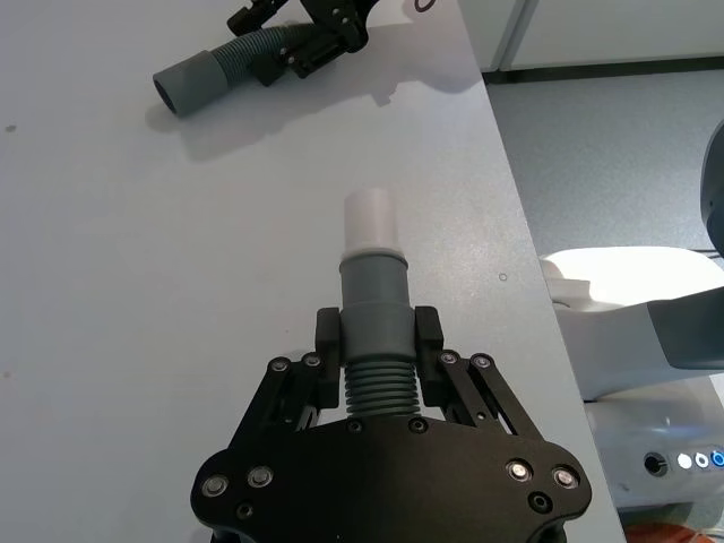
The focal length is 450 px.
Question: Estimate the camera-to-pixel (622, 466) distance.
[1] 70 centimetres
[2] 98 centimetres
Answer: [1]

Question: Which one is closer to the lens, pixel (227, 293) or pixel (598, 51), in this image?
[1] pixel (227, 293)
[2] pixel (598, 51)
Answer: [1]

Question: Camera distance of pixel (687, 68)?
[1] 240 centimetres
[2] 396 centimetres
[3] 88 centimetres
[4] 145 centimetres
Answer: [4]

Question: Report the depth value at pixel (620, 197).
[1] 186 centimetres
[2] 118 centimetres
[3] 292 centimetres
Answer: [2]

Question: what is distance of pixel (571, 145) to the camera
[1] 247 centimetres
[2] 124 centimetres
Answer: [2]

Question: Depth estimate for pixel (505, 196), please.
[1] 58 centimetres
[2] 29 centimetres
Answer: [2]

